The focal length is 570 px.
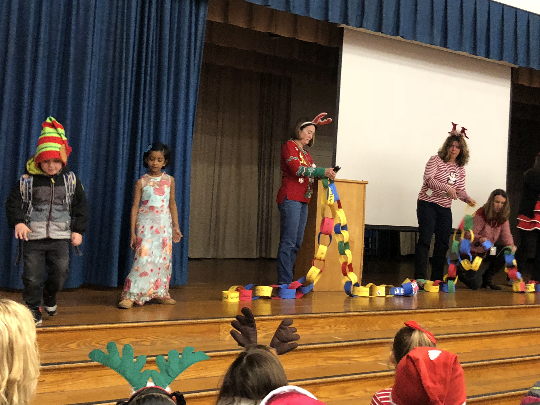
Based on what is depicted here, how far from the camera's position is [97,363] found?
2.47 m

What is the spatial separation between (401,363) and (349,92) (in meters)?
3.97

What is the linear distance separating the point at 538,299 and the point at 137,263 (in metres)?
3.16

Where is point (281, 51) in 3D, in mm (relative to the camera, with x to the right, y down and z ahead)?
(125, -1574, 5928)

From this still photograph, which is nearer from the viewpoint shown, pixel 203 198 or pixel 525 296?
pixel 525 296

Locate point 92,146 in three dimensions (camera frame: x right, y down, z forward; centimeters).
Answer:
(-125, -39, 404)

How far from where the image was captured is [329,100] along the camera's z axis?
310 inches

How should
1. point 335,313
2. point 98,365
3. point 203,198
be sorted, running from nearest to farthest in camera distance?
point 98,365 < point 335,313 < point 203,198

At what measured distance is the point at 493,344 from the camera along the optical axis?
143 inches

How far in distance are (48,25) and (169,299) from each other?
6.57ft

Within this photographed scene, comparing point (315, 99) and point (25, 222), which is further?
point (315, 99)

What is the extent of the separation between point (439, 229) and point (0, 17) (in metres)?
3.70

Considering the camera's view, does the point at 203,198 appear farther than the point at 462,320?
Yes

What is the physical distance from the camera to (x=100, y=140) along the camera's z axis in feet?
13.4

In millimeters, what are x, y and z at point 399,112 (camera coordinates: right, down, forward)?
(1242, -856, 5393)

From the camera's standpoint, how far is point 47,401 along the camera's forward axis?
7.43 ft

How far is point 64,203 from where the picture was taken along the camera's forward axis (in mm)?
2978

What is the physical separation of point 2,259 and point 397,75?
3724 millimetres

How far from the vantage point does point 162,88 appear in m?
4.23

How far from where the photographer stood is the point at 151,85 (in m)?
4.23

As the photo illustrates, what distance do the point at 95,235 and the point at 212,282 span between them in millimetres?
1119

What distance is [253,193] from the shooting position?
24.6 ft

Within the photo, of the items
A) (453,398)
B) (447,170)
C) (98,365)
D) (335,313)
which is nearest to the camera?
(453,398)
